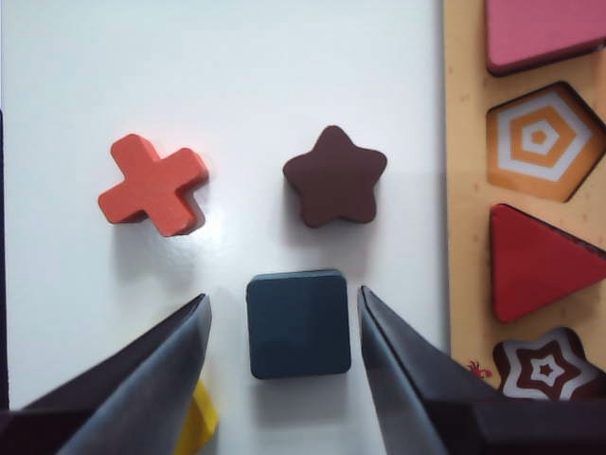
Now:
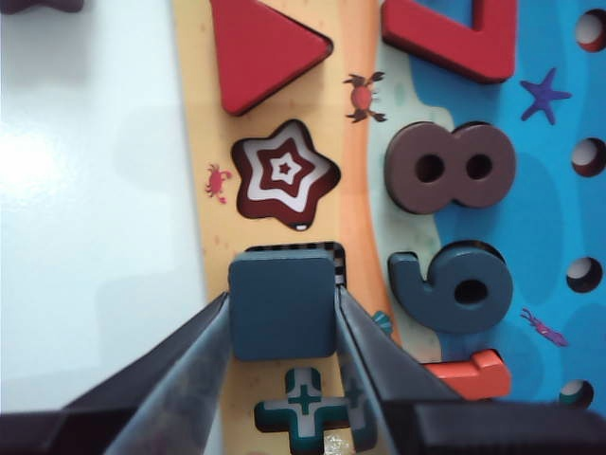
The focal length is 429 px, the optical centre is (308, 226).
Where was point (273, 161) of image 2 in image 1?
[533, 361]
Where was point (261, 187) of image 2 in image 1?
[519, 385]
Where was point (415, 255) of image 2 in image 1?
out of view
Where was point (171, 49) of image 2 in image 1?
[441, 254]
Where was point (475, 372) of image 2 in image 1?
out of view
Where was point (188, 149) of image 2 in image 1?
[449, 342]
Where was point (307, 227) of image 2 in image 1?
hidden
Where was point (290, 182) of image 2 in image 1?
[550, 384]
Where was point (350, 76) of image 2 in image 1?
out of view
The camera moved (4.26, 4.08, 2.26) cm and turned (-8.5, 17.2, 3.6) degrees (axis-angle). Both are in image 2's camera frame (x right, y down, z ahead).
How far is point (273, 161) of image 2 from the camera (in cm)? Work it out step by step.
Match in image 1: (533, 361)
Lens distortion: small
With the camera's turn undone = (533, 361) rotated by (8.5, -17.2, -3.6) degrees = (388, 275)
Shift in x = 388 - 273 = 115 px
Pixels from centre = 388 - 308 = 80 px
Depth = (focal length * move right - pixels from centre * move ahead) / shift = (429 * 4.26 - 80 * 2.26) / 115 = (1827.54 - 180.8) / 115 = 1646.74 / 115 = 14.3 cm
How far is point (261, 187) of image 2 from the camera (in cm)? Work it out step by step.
Match in image 1: (519, 385)
Lens distortion: small
With the camera's turn undone = (519, 385) rotated by (8.5, -17.2, -3.6) degrees = (377, 297)
Shift in x = 377 - 261 = 116 px
Pixels from centre = 377 - 308 = 69 px
Depth = (focal length * move right - pixels from centre * move ahead) / shift = (429 * 4.26 - 69 * 2.26) / 116 = (1827.54 - 155.94) / 116 = 1671.6 / 116 = 14.4 cm
